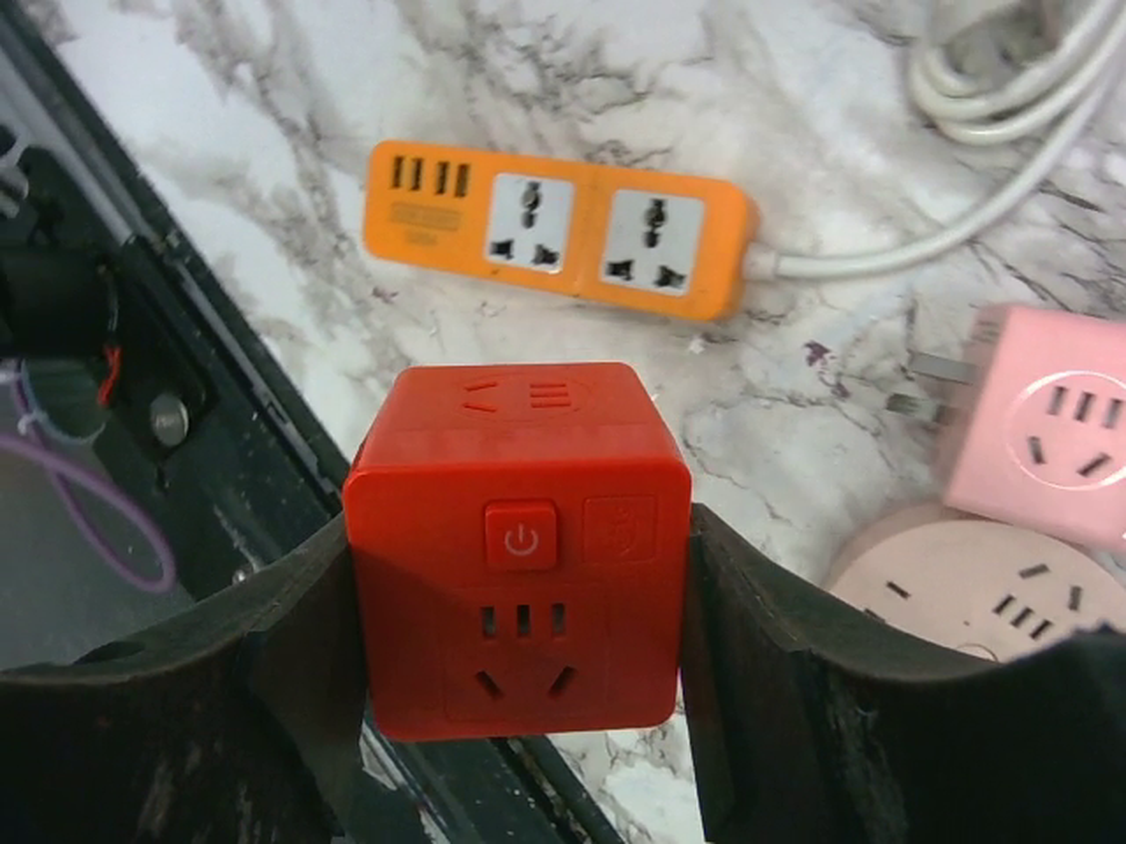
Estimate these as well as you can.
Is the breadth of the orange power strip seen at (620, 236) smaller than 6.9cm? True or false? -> True
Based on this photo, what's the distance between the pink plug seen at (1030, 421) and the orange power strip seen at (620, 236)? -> approx 14.2cm
